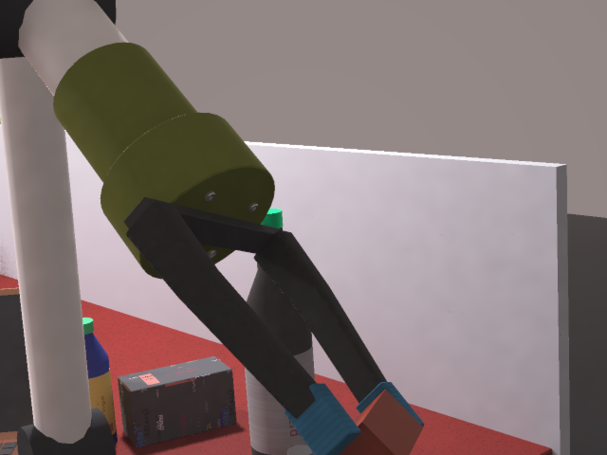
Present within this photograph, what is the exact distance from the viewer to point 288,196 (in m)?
1.406

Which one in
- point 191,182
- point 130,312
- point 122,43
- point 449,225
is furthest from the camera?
point 130,312

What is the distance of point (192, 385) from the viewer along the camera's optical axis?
48.70 inches

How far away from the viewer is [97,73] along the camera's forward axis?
458mm

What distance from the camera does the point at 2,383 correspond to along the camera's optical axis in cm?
125.8

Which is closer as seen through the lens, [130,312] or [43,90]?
[43,90]

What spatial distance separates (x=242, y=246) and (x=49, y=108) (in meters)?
0.325

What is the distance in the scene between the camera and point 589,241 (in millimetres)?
4944

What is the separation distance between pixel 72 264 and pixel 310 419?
0.443m

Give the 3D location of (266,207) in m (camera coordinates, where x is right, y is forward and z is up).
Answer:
(-0.017, 0.466, 0.010)

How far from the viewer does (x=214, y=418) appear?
1258mm

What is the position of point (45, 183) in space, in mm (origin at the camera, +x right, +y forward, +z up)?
(-191, 742, 33)

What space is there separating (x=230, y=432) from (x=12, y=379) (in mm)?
284

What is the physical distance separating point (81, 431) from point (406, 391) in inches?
23.37

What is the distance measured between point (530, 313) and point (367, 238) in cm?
25.9

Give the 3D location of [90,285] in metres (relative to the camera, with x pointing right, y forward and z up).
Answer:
(-0.402, 1.884, -0.110)

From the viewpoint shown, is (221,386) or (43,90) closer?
(43,90)

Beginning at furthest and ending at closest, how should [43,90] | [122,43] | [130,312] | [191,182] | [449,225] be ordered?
[130,312], [449,225], [43,90], [122,43], [191,182]

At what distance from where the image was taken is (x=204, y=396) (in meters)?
1.247

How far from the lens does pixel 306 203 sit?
138.0cm

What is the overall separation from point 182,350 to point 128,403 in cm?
35.6

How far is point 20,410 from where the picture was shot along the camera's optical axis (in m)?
1.249

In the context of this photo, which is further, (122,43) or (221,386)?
(221,386)
